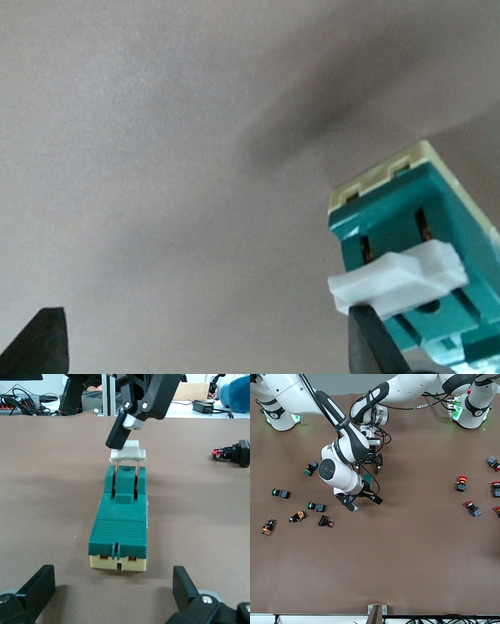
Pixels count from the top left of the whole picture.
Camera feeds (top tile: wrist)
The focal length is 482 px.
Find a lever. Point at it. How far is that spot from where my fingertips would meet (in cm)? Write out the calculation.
Where the fingertips would meet: pixel (208, 313), depth ≈ 16.4 cm
Lever: pixel (393, 279), depth ≈ 14.7 cm
Ahead = object depth - fingertip depth = 14.7 - 16.4 = -1.7 cm
Right of the fingertips ≈ 5.8 cm
Down from the fingertips ≈ -1.7 cm
Distance = √(ahead² + right² + down²) = √((-1.7)² + 5.8² + (-1.7)²) = 6.3 cm
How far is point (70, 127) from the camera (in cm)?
22.2
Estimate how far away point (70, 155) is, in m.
0.230
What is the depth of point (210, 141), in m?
0.205
